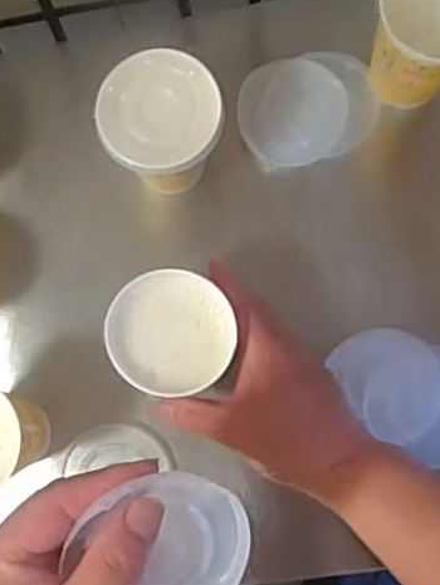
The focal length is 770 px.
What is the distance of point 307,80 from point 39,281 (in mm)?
248

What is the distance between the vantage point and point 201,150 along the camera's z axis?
0.483m

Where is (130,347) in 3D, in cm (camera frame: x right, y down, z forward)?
(-5.5, 3.4, 46.8)

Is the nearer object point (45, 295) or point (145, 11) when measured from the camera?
point (45, 295)

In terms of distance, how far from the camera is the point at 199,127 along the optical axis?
482 millimetres

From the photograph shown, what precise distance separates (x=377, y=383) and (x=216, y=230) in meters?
0.161

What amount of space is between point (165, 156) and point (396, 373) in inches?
8.41

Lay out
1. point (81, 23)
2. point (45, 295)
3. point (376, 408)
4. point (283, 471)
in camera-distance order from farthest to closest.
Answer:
point (81, 23) > point (45, 295) > point (376, 408) > point (283, 471)

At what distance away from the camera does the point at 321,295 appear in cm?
55.9

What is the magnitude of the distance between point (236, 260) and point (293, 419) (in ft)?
0.514

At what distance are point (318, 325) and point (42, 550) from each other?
308 millimetres

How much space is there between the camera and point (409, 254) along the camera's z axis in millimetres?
571

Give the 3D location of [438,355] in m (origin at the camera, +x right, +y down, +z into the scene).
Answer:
(0.146, 0.043, 0.532)

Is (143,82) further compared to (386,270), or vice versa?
(386,270)

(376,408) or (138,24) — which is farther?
(138,24)

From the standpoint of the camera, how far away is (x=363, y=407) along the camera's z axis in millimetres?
529

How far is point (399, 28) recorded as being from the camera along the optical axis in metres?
0.520

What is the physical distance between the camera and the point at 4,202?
59.1 cm

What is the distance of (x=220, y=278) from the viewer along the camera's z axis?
493 mm

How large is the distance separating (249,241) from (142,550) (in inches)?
12.41

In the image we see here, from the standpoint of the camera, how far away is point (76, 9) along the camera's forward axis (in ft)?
2.117

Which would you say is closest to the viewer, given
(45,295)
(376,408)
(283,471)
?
(283,471)

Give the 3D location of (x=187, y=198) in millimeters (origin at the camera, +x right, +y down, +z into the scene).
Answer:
(-25, -71, 589)
